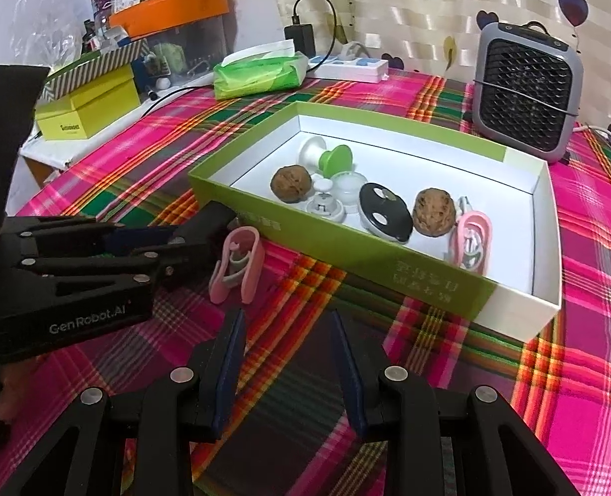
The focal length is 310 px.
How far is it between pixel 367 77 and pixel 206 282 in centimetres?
40.3

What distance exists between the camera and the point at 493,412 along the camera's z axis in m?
0.060

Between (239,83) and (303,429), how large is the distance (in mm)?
436

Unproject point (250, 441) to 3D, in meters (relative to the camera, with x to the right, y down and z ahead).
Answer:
(-0.023, 0.087, 0.116)

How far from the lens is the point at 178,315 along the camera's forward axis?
16.5 cm

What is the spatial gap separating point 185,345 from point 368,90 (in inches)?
15.89

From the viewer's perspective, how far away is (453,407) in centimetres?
6.9

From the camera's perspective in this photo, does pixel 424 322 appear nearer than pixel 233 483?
No

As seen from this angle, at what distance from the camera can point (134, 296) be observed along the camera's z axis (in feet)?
0.341

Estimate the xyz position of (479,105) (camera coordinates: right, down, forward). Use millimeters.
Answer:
(185, -146, 258)

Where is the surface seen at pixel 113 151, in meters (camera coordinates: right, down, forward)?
(-0.264, -0.133, 0.349)

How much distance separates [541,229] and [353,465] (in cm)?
18.6

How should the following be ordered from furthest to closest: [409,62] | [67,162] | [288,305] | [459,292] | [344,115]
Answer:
[409,62] > [67,162] > [344,115] > [288,305] > [459,292]

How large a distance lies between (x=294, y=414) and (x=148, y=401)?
7.9 cm

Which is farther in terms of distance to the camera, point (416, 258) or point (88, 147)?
point (88, 147)

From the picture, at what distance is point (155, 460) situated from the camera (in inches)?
1.83

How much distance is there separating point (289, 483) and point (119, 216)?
0.248m

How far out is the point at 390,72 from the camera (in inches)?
18.27

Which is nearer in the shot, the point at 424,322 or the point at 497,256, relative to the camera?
the point at 424,322

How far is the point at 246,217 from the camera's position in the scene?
0.194m

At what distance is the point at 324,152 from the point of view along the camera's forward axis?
0.730 ft

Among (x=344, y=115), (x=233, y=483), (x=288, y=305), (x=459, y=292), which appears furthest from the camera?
(x=344, y=115)

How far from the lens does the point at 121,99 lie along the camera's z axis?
0.457 m
